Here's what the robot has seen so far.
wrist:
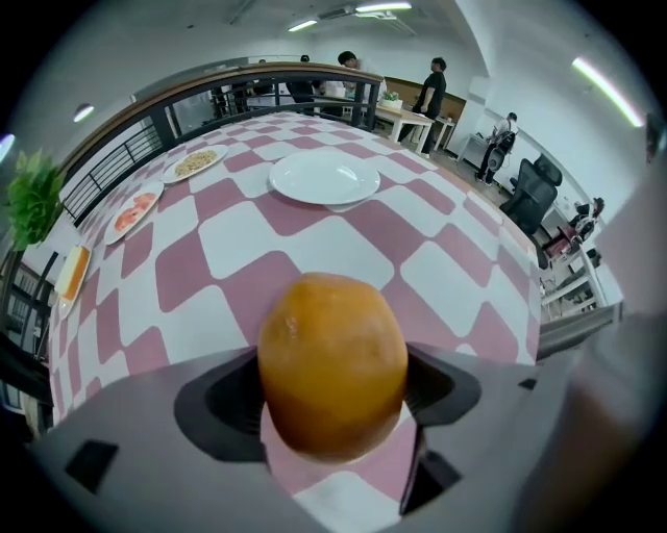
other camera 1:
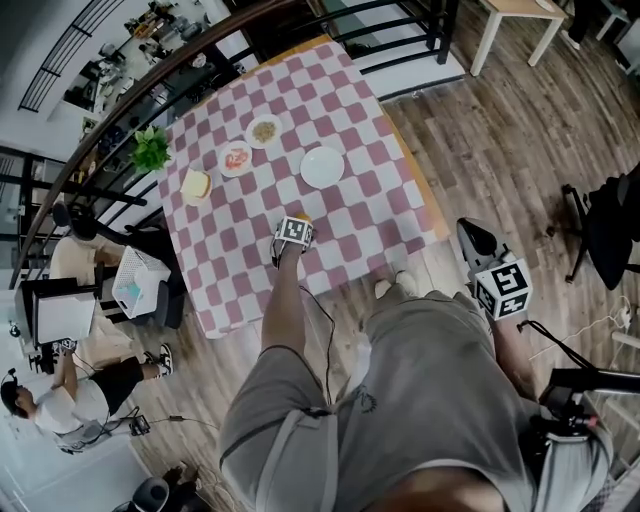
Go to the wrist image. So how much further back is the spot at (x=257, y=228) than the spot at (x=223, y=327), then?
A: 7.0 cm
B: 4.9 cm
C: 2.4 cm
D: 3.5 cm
B: 4.9 cm
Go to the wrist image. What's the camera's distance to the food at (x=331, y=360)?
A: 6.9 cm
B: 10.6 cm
A: 6.9 cm
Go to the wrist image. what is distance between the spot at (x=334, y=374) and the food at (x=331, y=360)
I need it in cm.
0.7 cm
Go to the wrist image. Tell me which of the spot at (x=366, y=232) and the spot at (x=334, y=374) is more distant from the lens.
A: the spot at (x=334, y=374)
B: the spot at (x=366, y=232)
B: the spot at (x=366, y=232)
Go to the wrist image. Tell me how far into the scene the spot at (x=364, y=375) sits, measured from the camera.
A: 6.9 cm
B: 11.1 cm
A: 6.9 cm
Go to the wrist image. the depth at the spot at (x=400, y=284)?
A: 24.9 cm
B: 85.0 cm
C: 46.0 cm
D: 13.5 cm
D: 13.5 cm
